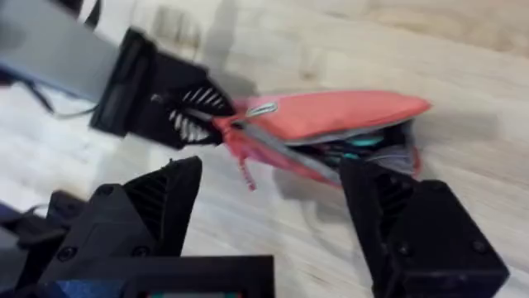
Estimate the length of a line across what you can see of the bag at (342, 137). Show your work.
True size ~ 20.3 cm
Endpoints: (226, 144), (411, 134)
Size in the image = sqrt((411 - 226)**2 + (144 - 134)**2) = 185 px
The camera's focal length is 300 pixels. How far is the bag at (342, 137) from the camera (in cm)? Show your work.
Distance = focal length * true size / size in the image = 300 * 20.3 / 185 = 32.9 cm
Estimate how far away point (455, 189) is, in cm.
35.7
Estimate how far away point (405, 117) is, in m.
0.297
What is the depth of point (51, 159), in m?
0.512
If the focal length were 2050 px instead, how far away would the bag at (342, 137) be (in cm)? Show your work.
Distance = focal length * true size / size in the image = 2050 * 20.3 / 185 = 224.9 cm
